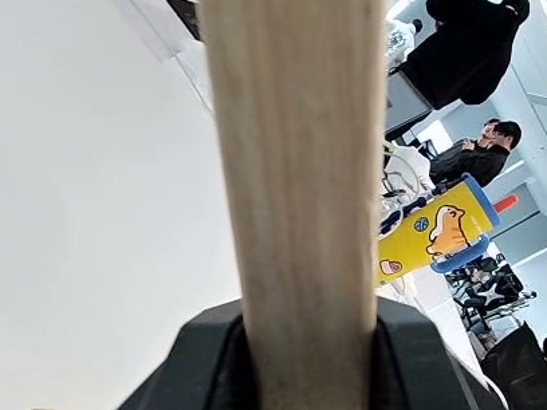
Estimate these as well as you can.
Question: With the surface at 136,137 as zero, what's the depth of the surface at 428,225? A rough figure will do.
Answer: ~25 centimetres

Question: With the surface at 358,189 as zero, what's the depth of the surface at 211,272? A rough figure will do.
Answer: ~24 centimetres

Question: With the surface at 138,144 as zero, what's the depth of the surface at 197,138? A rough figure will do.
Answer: ~9 centimetres

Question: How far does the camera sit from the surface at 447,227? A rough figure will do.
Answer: ~58 centimetres

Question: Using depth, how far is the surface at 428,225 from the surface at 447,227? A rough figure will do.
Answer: ~3 centimetres

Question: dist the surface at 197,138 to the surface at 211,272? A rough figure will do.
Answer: ~17 centimetres

